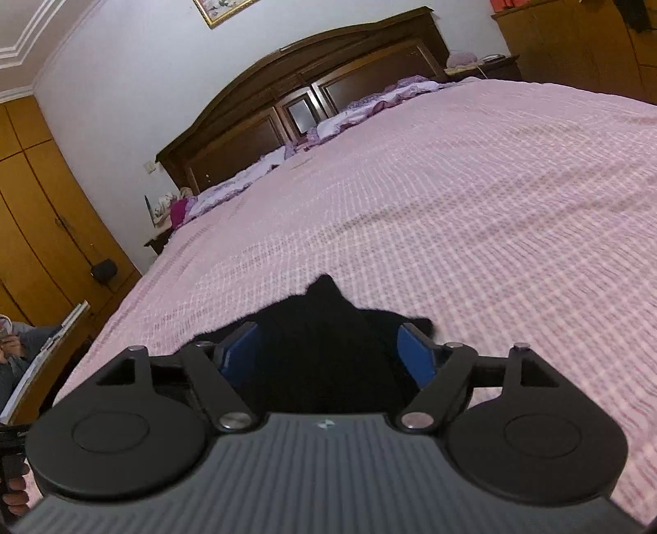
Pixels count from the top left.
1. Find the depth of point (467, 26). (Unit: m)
1.528m.
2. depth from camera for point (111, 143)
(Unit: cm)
197.2cm.
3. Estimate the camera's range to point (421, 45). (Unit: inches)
61.7in.
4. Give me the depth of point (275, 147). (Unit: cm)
187.1cm.
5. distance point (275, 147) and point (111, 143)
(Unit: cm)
149.2cm.
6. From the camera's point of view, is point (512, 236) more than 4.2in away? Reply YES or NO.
YES.
